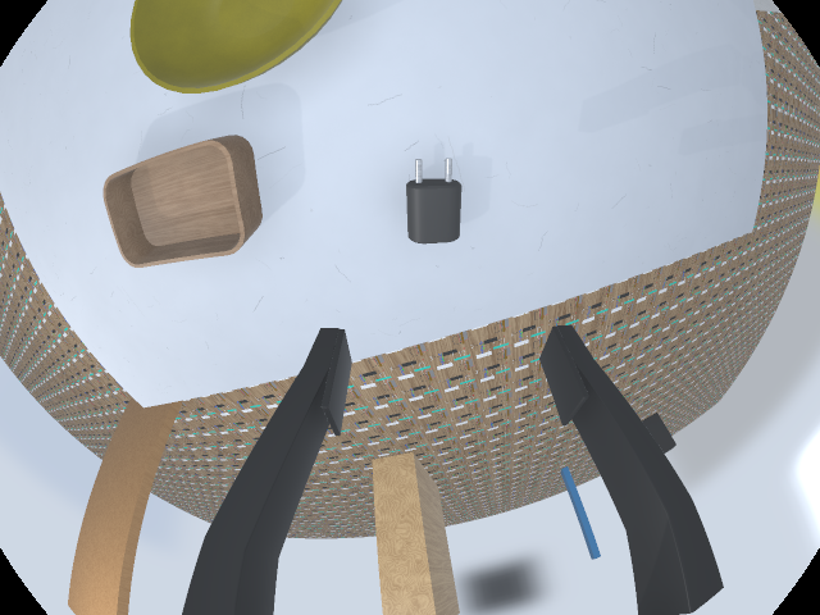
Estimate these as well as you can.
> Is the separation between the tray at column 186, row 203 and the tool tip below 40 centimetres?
yes
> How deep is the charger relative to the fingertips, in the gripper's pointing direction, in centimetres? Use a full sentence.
Along the tool axis, the charger sits beyond the tool tip by 9.9 centimetres.
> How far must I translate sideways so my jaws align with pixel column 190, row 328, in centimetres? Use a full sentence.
For the fingers to line up with pixel column 190, row 328, the hand should shift 23.2 centimetres to the left.
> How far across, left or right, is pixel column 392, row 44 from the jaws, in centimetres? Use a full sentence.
Lining my fingers up with pixel column 392, row 44 takes a sideways move of 2.6 centimetres to the left.
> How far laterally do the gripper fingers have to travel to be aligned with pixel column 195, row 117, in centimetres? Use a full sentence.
Centering the tool tip on pixel column 195, row 117 calls for a sideways translation of 16.1 centimetres to the left.
